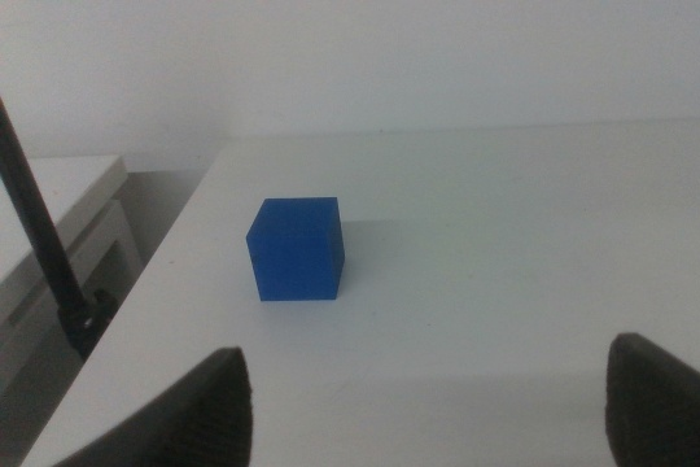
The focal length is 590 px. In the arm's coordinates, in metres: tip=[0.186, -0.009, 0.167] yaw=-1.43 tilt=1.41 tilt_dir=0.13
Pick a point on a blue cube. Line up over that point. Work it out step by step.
Blue cube: at (294, 234)
Going straight down, the gripper lands: below the picture
Error right in the picture ≈ -0.078 m
Error up in the picture ≈ 0.228 m
Picture right, in the arm's axes = (cos(yaw), sin(yaw)) = (cos(-1.43), sin(-1.43)) = (0.140, -0.990)
Picture up, in the arm's axes = (-sin(yaw), cos(yaw)) = (0.990, 0.140)
Move = error right × picture right + error up × picture up = -0.078 × (0.140, -0.990) + 0.228 × (0.990, 0.140) = (0.215, 0.109) m
New position = tip + move = (0.186, -0.009) + (0.215, 0.109) = (0.401, 0.100) m
Distance to move = √(0.215² + 0.109²) = 0.241 m
Already lined up (within 0.02 m)? 0.241 ≥ 0.02, so no
